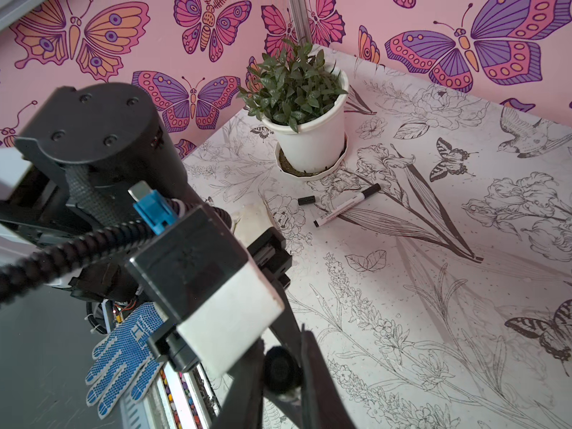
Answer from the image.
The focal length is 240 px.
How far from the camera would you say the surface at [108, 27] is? That's 49.0 cm.
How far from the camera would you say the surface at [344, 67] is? That's 65.0 cm.
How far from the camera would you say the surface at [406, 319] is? That's 35.8 cm.
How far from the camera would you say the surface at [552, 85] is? That's 40.6 cm.
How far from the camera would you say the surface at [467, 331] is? That's 33.2 cm.
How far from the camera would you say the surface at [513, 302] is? That's 33.2 cm.
